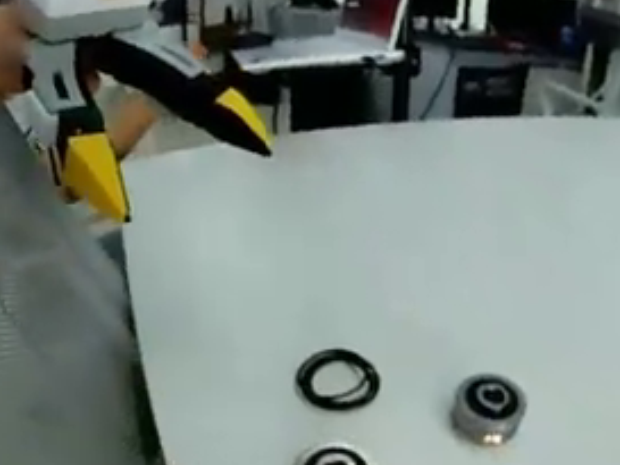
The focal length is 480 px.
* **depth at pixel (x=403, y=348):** 308 mm
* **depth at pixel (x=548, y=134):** 782 mm
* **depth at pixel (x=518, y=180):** 574 mm
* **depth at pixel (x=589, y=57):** 2052 mm
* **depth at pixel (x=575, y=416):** 248 mm
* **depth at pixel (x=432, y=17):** 2496 mm
